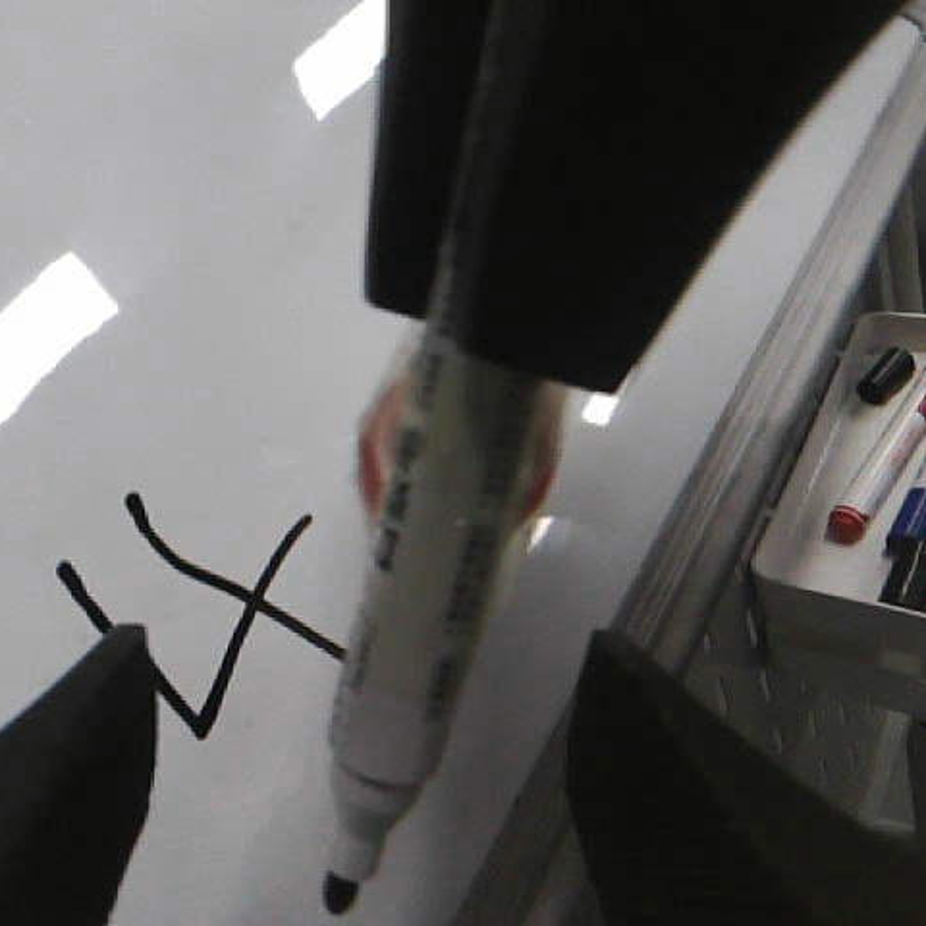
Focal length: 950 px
Input: To move the white tray at pixel x=820, y=579 to the centre of the picture, should it be slid left or right?
Output: left
Input: Say someone nudges the white tray at pixel x=820, y=579 straight away from the middle of the picture. Would it slide right or left?
Output: right
